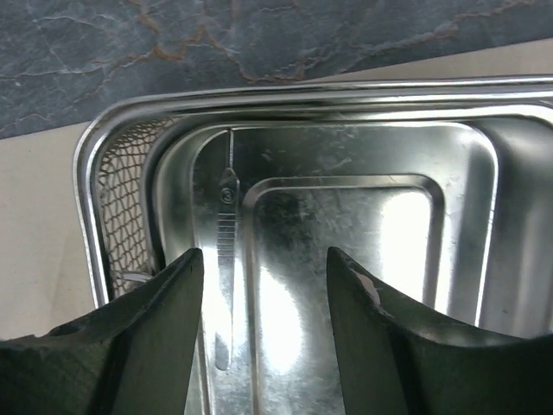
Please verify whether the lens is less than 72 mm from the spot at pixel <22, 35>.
No
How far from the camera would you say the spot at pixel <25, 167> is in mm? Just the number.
179
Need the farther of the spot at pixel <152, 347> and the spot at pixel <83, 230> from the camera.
spot at pixel <83, 230>
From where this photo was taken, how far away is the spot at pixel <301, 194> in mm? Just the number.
172
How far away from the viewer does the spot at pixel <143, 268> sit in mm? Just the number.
182
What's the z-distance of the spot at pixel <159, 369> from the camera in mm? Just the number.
85
